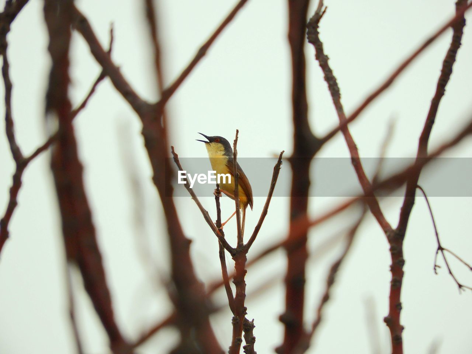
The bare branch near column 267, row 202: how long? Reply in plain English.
around 124 millimetres
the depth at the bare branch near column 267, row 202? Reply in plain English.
Looks like 801 millimetres.
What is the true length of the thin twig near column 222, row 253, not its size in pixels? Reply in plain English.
That's around 145 millimetres.
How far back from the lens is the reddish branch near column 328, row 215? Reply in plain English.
The camera is 623 millimetres from the reddish branch near column 328, row 215.
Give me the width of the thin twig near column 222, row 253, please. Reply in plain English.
I'd say 6 millimetres.
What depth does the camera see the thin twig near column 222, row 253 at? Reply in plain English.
Somewhere near 807 millimetres.
